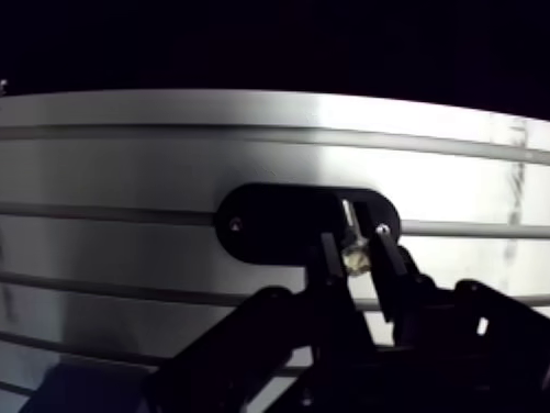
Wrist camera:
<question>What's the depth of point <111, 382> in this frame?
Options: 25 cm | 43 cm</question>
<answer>25 cm</answer>
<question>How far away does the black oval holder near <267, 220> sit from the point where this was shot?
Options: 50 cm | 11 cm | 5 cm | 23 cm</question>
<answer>23 cm</answer>
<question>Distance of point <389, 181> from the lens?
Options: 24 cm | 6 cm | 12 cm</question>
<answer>24 cm</answer>
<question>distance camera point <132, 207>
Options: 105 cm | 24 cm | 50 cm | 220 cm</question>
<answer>24 cm</answer>
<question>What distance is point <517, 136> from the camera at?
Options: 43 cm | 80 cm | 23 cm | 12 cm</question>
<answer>23 cm</answer>
